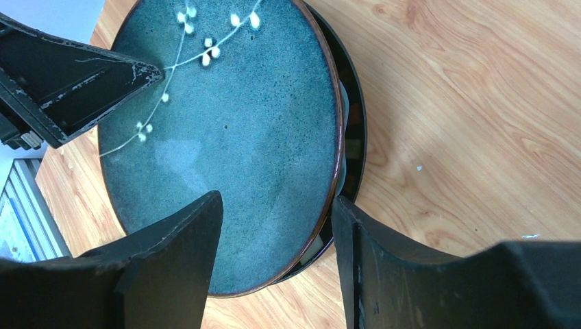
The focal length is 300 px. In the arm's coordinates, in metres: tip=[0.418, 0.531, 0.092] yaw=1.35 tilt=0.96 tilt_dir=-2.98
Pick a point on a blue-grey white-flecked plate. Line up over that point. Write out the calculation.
Blue-grey white-flecked plate: at (244, 137)
Going straight down, the gripper lands at: (293, 194)
Gap right in the picture: about -0.037 m
Gap up in the picture: about 0.034 m
Picture right, in the arm's axes = (cos(yaw), sin(yaw)) = (cos(1.35), sin(1.35)) = (0.219, 0.976)
Picture up, in the arm's axes = (-sin(yaw), cos(yaw)) = (-0.976, 0.219)
Move = gap right * picture right + gap up * picture up = -0.037 * (0.219, 0.976) + 0.034 * (-0.976, 0.219) = (-0.041, -0.029) m
Target = tip + move = (0.418, 0.531) + (-0.041, -0.029) = (0.377, 0.502) m
Length of the move = sqrt((-0.041)^2 + (-0.029)^2) = 0.050 m
Lined up to begin with (within 0.02 m)? 0.050 >= 0.02, so no
